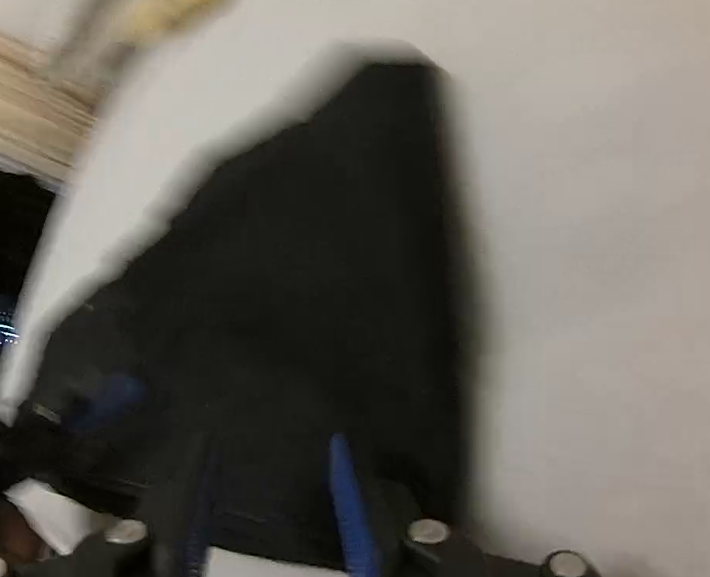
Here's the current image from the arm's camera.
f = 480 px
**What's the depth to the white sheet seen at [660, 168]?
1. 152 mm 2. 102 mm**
1

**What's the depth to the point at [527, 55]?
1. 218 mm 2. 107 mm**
1

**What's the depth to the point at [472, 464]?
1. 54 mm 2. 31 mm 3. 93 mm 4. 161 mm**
4

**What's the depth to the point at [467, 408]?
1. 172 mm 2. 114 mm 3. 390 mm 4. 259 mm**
1

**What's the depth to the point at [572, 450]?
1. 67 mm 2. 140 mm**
2

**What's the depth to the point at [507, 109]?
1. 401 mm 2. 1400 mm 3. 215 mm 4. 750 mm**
3

